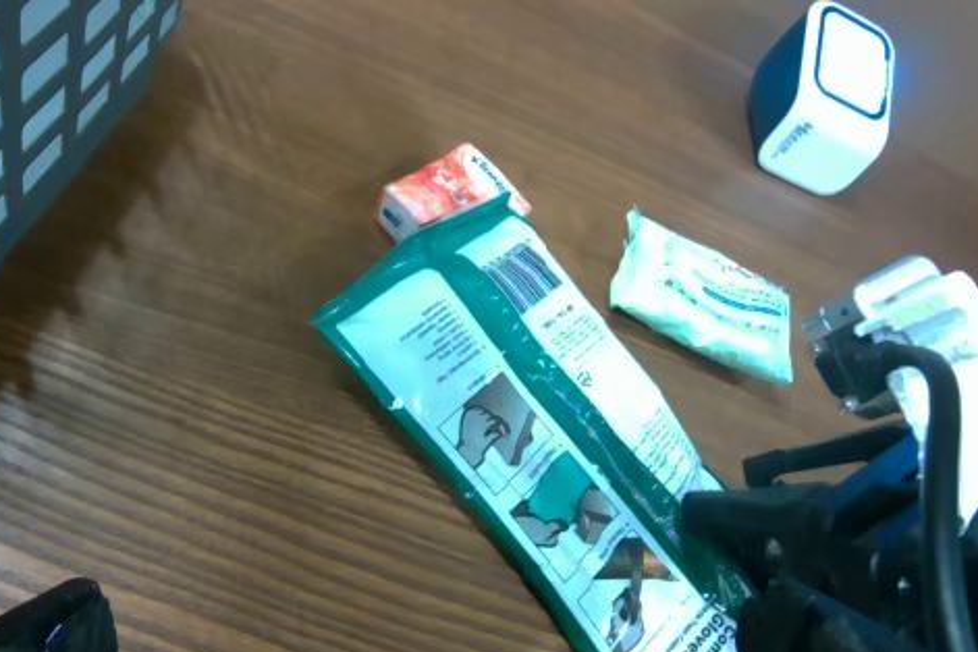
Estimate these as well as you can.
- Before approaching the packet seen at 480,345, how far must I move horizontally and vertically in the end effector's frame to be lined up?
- 2.0 centimeters to the right, 5.3 centimeters down
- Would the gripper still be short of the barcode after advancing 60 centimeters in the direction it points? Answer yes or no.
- No
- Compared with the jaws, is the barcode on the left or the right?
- Right
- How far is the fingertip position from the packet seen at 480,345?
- 22.5 centimeters
